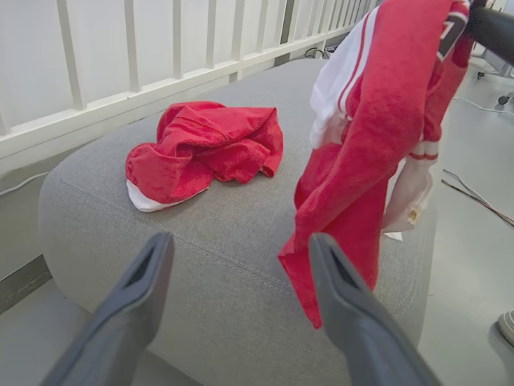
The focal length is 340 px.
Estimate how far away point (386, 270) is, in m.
0.370
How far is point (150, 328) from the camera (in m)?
0.088
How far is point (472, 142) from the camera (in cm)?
175.3
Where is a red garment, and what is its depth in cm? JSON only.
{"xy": [405, 86], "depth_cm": 18.8}
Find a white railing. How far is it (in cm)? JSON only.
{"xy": [327, 10], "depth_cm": 208.9}
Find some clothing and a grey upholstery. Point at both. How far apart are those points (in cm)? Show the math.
Clothing: pixel (218, 143), depth ≈ 41.6 cm
Grey upholstery: pixel (240, 338), depth ≈ 38.2 cm
Gap in the image plane ≈ 22.8 cm
Depth gap = 41.6 - 38.2 = 3.4 cm
Distance = √(gap in the image plane² + depth gap²) = √(22.8² + 3.4²) = 23.1 cm
